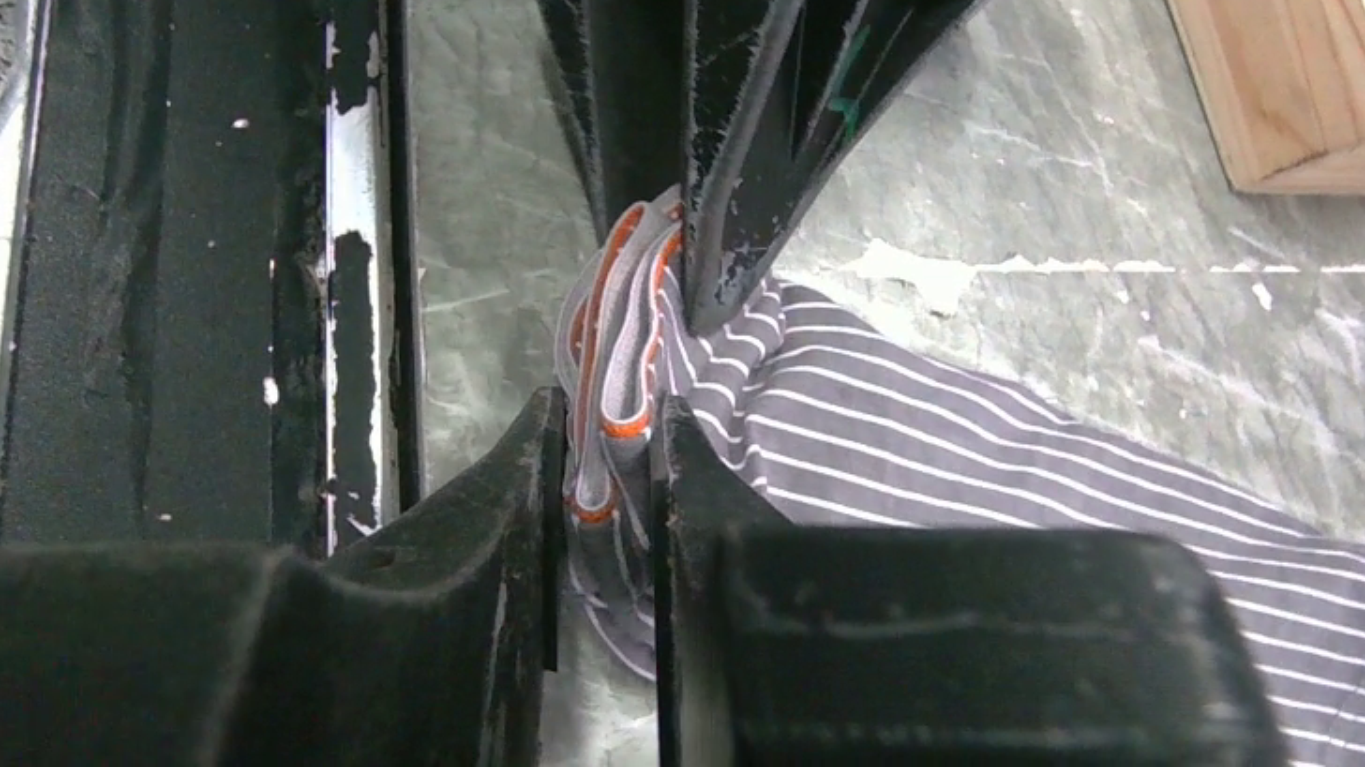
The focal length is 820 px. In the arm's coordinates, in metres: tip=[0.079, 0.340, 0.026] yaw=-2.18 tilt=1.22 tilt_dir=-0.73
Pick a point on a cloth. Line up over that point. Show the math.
Cloth: at (878, 437)
Where the gripper would land: (620, 415)
Gap right in the image ≈ 0.060 m
Gap up in the image ≈ 0.001 m
Image right, in the arm's axes = (cos(yaw), sin(yaw)) = (cos(-2.18), sin(-2.18)) = (-0.572, -0.820)
Image up, in the arm's axes = (-sin(yaw), cos(yaw)) = (0.820, -0.572)
Move = gap right × image right + gap up × image up = 0.060 × (-0.572, -0.820) + 0.001 × (0.820, -0.572) = (-0.033, -0.050) m
New position = tip + move = (0.079, 0.340) + (-0.033, -0.050) = (0.046, 0.290) m
Length of the move = √((-0.033)² + (-0.050)²) = 0.060 m
Lined up to begin with (within 0.02 m)? 0.060 ≥ 0.02, so no
